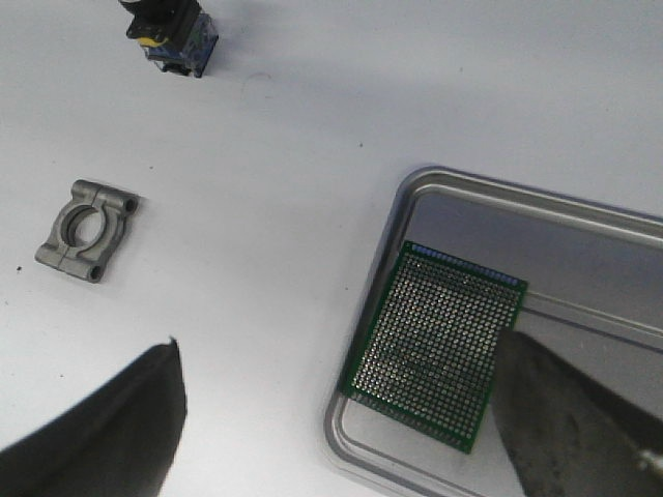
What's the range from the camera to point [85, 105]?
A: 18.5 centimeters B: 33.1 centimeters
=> B
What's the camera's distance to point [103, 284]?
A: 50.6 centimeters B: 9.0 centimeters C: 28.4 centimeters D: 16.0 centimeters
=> C
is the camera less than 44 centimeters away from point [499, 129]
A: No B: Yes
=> B
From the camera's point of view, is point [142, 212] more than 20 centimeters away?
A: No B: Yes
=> B
